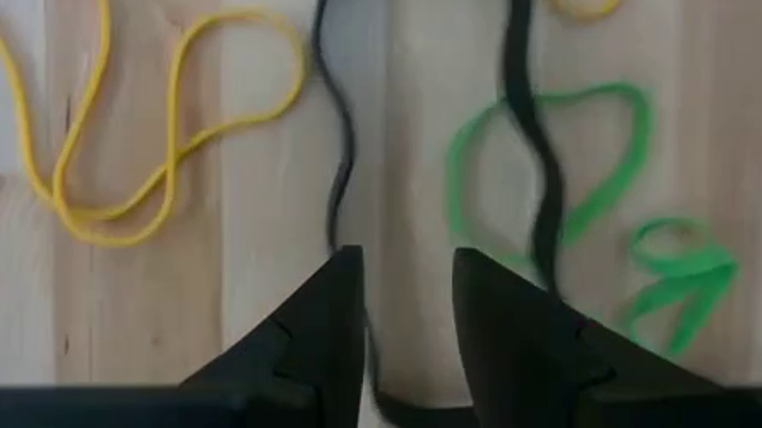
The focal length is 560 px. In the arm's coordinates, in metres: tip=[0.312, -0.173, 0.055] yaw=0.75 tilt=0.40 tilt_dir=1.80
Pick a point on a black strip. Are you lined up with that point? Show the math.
Black strip: pixel (434, 425)
Going straight down, the gripper lands at: (364, 242)
Gap right in the picture ~ 0.020 m
Gap up in the picture ~ -0.053 m
Picture right, in the arm's axes = (cos(yaw), sin(yaw)) = (cos(0.75), sin(0.75)) = (0.732, 0.682)
Picture up, in the arm's axes = (-sin(yaw), cos(yaw)) = (-0.682, 0.732)
Move = gap right * picture right + gap up * picture up = 0.020 * (0.732, 0.682) + (-0.053) * (-0.682, 0.732) = (0.051, -0.025) m
Target = tip + move = (0.312, -0.173) + (0.051, -0.025) = (0.363, -0.198) m
Distance to move = sqrt(0.051**2 + (-0.025)**2) = 0.057 m
Lined up (within 0.02 m)? 0.057 >= 0.02, so no
